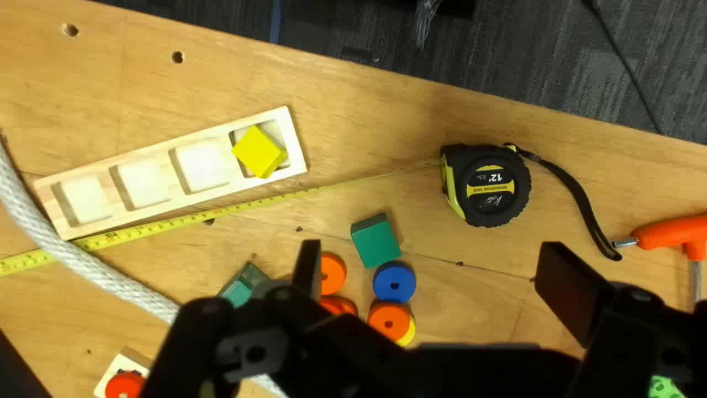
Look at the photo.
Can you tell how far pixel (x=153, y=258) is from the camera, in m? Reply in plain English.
The depth is 0.355 metres.
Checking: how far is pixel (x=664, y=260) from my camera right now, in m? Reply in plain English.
That's 0.352 metres.
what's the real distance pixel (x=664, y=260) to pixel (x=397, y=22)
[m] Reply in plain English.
That's roughly 0.958 metres.
